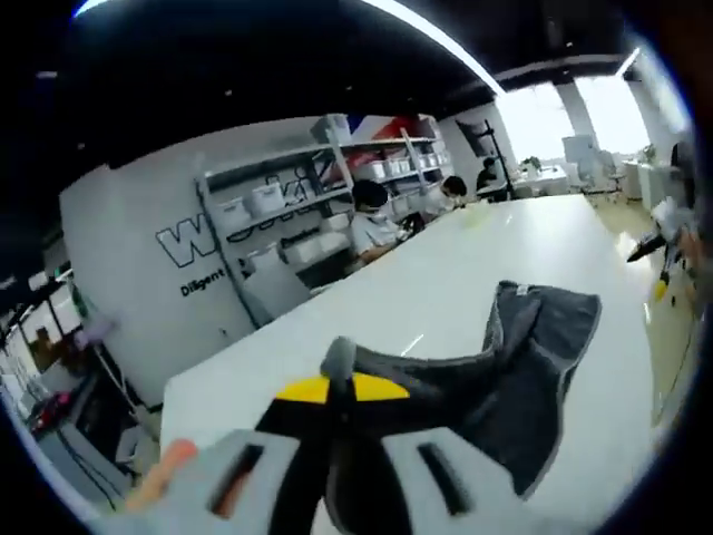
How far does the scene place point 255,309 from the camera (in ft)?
7.849

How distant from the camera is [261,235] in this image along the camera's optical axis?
2.654m

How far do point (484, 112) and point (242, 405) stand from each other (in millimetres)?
6937

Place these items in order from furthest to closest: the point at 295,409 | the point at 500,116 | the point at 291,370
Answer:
the point at 500,116 > the point at 291,370 > the point at 295,409

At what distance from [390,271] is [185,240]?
222.4cm

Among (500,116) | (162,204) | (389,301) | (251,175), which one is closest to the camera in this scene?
(389,301)

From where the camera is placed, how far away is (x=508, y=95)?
11.872 ft

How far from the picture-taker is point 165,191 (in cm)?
185.7

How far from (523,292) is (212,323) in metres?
2.707

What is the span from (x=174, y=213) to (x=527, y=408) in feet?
9.500

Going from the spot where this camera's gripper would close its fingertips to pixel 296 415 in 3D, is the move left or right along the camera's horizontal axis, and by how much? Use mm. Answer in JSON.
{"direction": "left", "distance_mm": 19}

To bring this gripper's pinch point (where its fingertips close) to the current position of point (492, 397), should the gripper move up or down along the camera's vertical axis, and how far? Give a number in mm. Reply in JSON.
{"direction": "down", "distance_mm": 152}

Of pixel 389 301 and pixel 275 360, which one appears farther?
pixel 389 301

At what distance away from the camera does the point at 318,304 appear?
3.239 feet

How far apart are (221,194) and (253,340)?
7.072 ft

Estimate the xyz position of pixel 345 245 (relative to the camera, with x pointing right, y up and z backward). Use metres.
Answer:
(-0.067, 0.242, -2.478)

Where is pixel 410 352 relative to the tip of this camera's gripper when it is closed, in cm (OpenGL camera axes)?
(13.7, -14.3, -38.1)

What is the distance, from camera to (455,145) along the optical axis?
4938 millimetres

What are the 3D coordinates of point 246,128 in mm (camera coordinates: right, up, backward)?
(-1396, 1851, -2481)

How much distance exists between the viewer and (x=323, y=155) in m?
3.028

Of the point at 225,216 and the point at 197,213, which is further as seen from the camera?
the point at 197,213

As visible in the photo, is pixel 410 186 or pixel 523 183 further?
pixel 410 186

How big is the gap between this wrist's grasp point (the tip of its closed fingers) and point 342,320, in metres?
0.664

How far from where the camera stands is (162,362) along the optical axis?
172.5 centimetres

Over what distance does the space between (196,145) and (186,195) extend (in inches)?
26.04

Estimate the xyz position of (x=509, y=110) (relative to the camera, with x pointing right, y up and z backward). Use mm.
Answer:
(3923, 3928, -3844)

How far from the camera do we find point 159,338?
1761 millimetres
